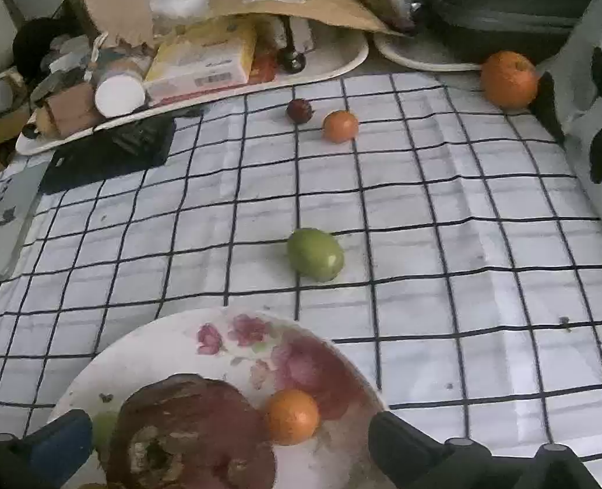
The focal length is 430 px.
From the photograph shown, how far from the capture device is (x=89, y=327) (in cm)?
27.8

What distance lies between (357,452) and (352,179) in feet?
0.629

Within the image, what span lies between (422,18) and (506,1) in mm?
95

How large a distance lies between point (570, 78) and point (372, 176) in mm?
202

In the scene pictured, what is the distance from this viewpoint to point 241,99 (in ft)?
1.322

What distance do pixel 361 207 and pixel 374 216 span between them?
0.013 meters

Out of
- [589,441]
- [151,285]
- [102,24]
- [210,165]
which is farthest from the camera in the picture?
[102,24]

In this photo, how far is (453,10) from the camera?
1.090 ft

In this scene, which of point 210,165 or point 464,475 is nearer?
point 464,475

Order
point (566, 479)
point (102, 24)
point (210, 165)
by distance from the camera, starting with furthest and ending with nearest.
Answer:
point (102, 24) > point (210, 165) > point (566, 479)

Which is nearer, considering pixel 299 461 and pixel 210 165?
pixel 299 461

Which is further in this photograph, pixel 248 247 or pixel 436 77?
pixel 436 77

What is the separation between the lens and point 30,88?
75.5 centimetres

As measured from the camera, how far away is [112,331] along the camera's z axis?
0.271 meters

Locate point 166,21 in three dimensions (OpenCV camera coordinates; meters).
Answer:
(-0.144, -0.266, 0.447)

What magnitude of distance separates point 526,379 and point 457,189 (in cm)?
13.9

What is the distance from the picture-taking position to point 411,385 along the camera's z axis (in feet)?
0.708

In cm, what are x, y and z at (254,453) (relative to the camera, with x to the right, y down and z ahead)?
(-1.6, 7.8, 15.0)

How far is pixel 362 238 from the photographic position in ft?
0.923

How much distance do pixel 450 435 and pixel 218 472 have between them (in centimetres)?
12.1

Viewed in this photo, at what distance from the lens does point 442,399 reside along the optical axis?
20.7 cm

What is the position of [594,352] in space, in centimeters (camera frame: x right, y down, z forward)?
(17.2, 5.3, 20.5)

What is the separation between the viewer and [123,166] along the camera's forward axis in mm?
379
